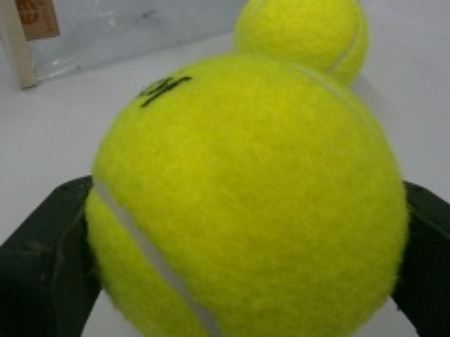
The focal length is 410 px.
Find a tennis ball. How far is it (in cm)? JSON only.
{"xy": [245, 211], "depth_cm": 6.4}
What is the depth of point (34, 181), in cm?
20.3
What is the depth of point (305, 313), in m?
0.067
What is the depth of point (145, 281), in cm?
7.0
